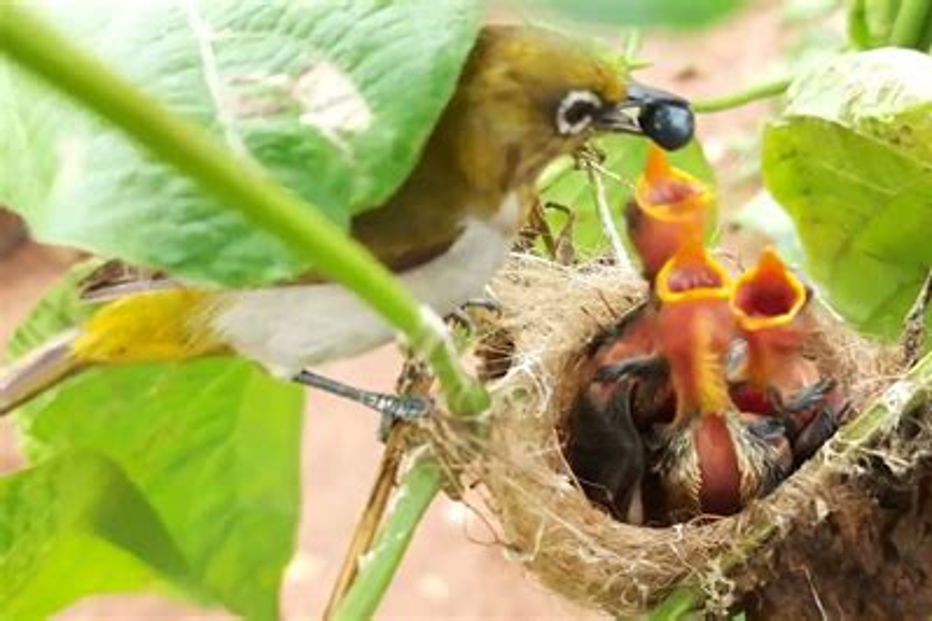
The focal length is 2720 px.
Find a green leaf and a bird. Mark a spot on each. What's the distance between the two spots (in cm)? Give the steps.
Green leaf: pixel (615, 187), depth ≈ 41.6 cm
Bird: pixel (634, 351), depth ≈ 41.9 cm
Offset in the image plane ≈ 2.5 cm
Depth offset = 41.9 - 41.6 = 0.3 cm
Total distance = sqrt(offset in the image plane^2 + depth offset^2) = sqrt(2.5^2 + 0.3^2) = 2.5 cm
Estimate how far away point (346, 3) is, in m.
0.283
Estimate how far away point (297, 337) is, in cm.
33.8
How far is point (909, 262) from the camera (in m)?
0.379
